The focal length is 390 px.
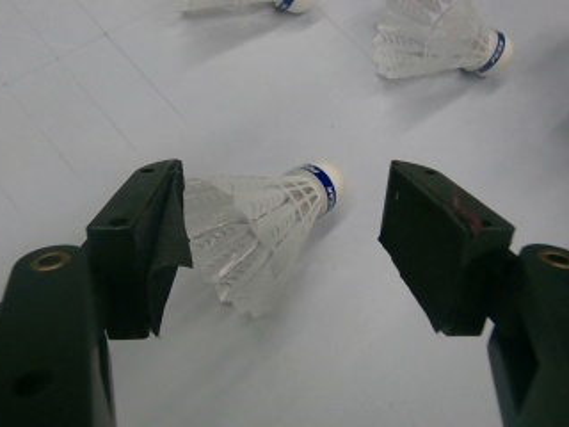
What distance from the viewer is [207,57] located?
0.726 feet

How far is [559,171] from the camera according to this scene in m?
0.241

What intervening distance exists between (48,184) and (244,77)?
11.9 cm

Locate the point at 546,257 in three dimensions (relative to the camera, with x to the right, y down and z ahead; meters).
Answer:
(0.051, 0.008, 0.077)

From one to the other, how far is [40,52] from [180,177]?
154mm

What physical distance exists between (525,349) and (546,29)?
0.982 ft

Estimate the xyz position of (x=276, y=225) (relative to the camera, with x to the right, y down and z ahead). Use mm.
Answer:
(-3, 4, 147)

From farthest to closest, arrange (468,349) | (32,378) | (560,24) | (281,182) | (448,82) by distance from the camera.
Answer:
(560,24), (448,82), (468,349), (281,182), (32,378)

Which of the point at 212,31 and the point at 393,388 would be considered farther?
the point at 212,31

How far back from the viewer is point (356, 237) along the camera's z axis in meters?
0.201

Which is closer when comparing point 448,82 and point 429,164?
point 429,164

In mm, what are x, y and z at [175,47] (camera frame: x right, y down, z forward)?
(-64, -97, 220)

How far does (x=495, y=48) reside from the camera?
0.755ft

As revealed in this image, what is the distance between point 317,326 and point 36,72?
196 mm

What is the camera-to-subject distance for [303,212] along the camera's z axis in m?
0.163

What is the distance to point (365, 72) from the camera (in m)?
0.240

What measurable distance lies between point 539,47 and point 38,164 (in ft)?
1.066

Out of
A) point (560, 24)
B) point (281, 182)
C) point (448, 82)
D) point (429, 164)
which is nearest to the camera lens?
point (281, 182)

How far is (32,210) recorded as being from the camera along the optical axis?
0.564 feet

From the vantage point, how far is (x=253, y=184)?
15.1 cm

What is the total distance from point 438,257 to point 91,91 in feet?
0.629

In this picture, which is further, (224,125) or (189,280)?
(224,125)

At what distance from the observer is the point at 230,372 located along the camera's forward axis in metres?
0.166
